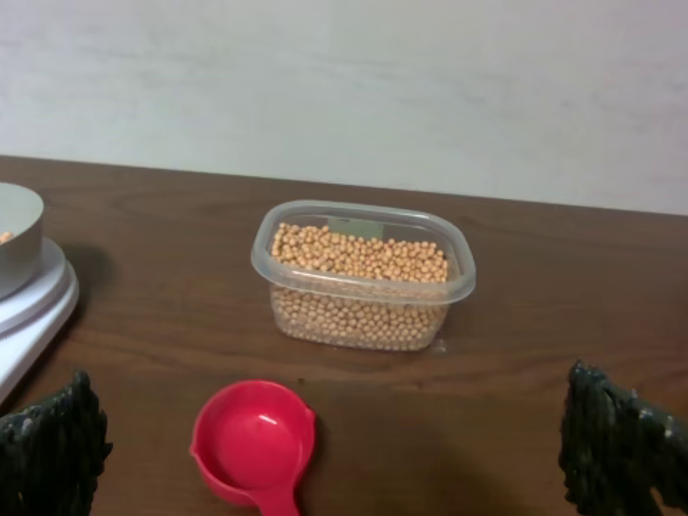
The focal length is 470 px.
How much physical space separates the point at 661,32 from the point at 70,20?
67.3 centimetres

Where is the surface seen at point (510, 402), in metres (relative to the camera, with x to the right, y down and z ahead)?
(0.114, 0.098, 0.322)

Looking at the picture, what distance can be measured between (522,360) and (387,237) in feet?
0.465

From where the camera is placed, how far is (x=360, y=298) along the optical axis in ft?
0.992

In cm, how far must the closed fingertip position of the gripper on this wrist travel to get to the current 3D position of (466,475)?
21.2

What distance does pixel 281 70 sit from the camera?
1.782 ft

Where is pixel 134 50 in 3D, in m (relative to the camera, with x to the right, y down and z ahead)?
(-0.244, -0.241, 0.526)

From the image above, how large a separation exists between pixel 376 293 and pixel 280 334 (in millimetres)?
96

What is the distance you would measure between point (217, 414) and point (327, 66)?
1.401 feet

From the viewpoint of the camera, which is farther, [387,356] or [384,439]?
[387,356]

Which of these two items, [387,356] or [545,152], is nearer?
[387,356]

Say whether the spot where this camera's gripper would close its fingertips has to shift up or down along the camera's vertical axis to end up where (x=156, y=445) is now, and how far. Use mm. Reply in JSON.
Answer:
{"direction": "down", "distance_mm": 75}

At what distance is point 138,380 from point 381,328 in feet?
0.555

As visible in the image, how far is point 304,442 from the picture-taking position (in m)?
0.253

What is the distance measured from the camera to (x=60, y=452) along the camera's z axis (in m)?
0.081

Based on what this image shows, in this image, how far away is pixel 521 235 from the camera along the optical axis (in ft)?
1.787

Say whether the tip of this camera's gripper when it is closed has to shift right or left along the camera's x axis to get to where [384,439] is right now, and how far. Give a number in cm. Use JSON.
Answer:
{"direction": "right", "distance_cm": 2.9}

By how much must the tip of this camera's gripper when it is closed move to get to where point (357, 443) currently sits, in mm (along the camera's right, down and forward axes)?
(12, 78, 187)

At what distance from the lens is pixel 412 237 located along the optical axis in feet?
1.294

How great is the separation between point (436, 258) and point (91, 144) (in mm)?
471

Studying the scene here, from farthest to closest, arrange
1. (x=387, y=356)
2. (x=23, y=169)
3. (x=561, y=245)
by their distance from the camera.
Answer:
(x=23, y=169) > (x=561, y=245) > (x=387, y=356)

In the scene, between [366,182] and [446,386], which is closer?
[446,386]

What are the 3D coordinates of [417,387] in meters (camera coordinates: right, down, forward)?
(0.051, 0.090, 0.325)

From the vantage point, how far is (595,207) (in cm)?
64.7

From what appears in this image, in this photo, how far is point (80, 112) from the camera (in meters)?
0.559

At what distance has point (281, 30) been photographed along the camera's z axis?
0.522 m

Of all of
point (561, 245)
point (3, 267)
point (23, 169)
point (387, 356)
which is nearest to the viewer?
point (3, 267)
